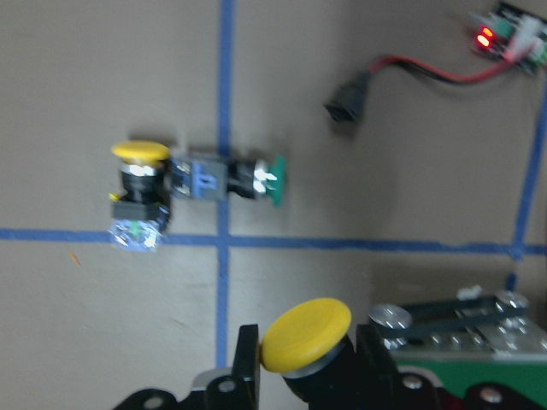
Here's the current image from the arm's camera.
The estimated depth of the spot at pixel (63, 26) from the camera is 28 cm.
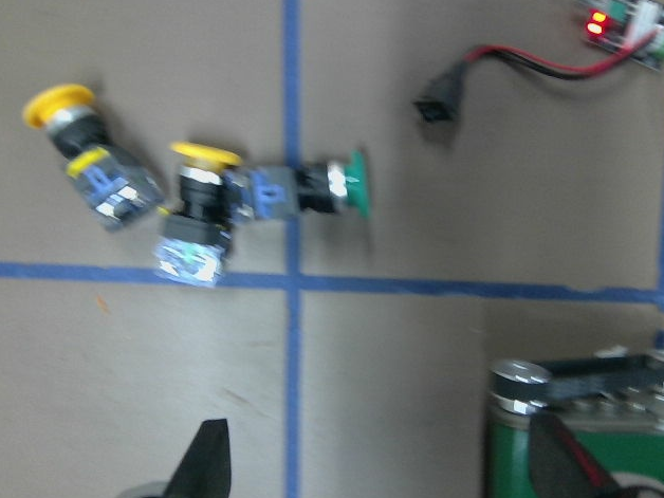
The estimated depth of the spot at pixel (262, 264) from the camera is 31 cm.
